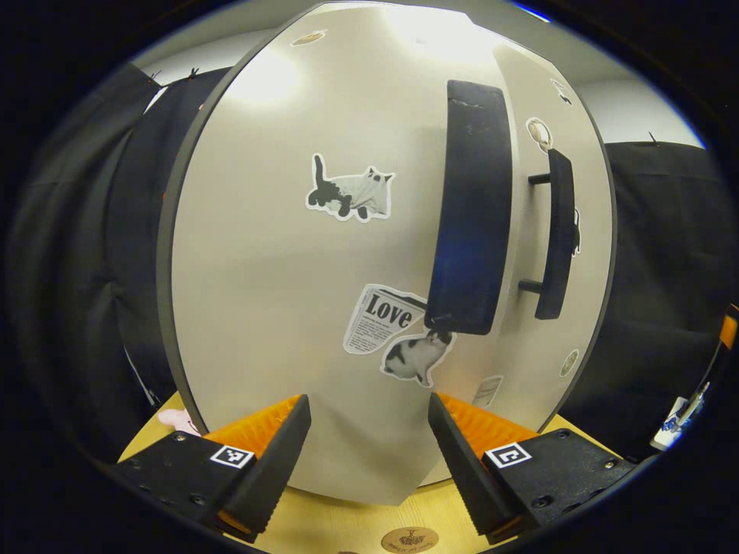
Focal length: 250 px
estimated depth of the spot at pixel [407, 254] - 5.8 inches
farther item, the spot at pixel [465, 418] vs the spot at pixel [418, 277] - the spot at pixel [418, 277]
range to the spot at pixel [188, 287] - 4.8 inches
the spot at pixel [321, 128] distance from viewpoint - 4.7 inches
